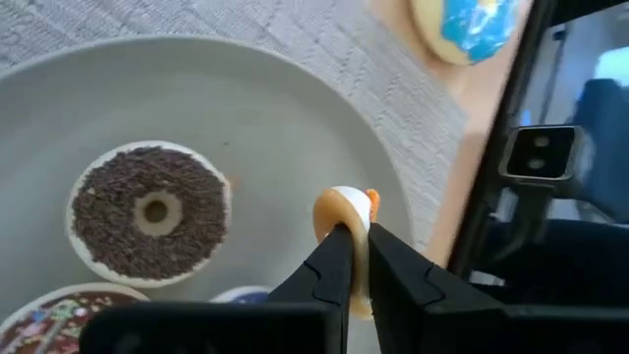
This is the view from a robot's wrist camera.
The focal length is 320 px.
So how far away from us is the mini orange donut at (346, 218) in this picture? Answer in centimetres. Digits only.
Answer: 10.2
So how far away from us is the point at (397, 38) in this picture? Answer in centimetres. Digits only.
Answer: 19.3
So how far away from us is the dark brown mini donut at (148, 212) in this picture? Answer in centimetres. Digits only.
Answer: 10.3
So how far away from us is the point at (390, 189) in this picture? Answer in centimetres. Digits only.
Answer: 16.6
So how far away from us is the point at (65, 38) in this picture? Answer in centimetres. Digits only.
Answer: 10.6
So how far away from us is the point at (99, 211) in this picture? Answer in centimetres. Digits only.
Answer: 9.6
